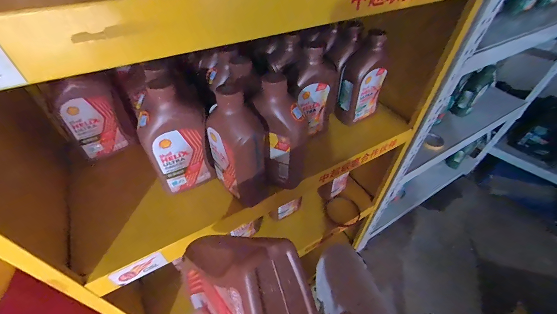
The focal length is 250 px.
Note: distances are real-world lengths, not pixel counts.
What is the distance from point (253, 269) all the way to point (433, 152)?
1.043 metres

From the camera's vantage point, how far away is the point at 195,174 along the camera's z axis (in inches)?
19.23

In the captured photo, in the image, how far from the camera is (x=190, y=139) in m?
0.433

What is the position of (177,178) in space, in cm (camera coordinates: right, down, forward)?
(-18.9, 4.0, 46.8)

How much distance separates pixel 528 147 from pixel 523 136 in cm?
8.0

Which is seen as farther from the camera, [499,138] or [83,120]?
[499,138]

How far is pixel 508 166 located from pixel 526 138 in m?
0.206

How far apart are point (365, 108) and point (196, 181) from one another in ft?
1.465

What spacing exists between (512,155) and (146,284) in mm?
2149

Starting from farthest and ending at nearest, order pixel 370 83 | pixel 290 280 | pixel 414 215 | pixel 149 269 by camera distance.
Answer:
1. pixel 414 215
2. pixel 370 83
3. pixel 149 269
4. pixel 290 280

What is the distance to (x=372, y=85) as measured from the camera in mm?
601

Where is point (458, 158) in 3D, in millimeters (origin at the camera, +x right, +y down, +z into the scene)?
(1072, 11, 1489)

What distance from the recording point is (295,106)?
0.409 metres

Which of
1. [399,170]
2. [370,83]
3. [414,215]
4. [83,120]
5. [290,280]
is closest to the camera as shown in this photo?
[290,280]

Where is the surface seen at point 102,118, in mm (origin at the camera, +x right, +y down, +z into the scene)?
(-359, -78, 510)

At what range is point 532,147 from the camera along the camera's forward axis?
1.605m

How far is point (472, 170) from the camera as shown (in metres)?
1.666

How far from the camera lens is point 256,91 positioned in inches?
15.71

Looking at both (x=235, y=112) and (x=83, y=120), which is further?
(x=83, y=120)

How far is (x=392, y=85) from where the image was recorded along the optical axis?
62.6cm

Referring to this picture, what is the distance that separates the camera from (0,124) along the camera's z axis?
362mm

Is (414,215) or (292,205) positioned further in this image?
(414,215)

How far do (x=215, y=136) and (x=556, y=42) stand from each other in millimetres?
1428
